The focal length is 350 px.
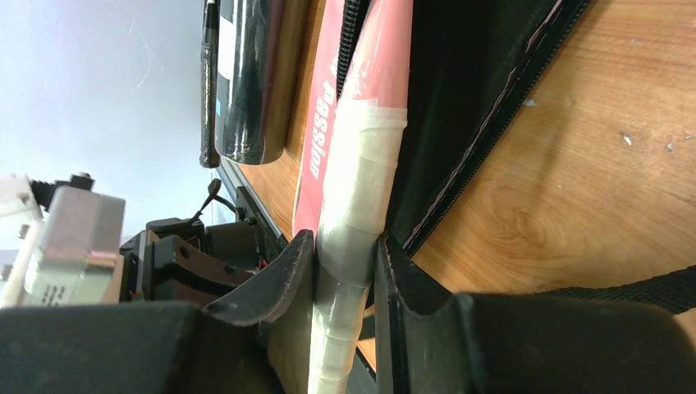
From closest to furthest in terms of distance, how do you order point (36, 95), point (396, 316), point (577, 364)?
point (577, 364) < point (396, 316) < point (36, 95)

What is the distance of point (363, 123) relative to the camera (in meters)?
0.111

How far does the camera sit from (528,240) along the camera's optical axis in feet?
0.472

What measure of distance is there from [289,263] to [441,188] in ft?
0.331

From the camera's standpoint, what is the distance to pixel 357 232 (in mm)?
121

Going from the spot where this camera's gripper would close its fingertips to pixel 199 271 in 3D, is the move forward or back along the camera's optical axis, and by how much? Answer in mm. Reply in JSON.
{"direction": "forward", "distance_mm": 42}

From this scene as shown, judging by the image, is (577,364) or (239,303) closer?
(577,364)

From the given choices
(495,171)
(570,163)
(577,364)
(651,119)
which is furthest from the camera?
(495,171)

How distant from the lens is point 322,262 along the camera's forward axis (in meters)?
0.128

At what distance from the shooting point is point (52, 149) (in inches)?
21.62

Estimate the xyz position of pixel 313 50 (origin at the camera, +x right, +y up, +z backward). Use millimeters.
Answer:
(-25, 116, -281)

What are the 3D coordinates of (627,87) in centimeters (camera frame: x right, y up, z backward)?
(8.9, 3.4, -10.9)

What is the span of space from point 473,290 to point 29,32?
0.633 metres

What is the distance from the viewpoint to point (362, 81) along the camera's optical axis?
4.29 inches

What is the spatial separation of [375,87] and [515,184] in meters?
0.078

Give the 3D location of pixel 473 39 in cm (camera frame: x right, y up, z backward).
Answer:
(5.5, 6.6, -14.9)

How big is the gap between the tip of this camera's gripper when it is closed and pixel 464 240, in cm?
7.0

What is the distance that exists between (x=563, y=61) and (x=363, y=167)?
83 millimetres

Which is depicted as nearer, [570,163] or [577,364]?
[577,364]

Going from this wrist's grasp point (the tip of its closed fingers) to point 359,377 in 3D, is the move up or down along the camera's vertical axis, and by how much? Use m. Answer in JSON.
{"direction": "down", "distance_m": 0.125}

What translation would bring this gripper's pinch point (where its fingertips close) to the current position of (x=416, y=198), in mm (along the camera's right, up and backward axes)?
(44, 16, -38)

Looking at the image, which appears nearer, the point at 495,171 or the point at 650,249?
the point at 650,249

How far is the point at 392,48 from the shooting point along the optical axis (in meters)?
0.106

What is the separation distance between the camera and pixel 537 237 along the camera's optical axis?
0.141 metres

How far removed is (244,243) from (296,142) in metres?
0.151

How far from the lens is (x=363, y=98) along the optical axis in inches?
4.33

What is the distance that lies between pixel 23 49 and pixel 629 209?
67.7 cm
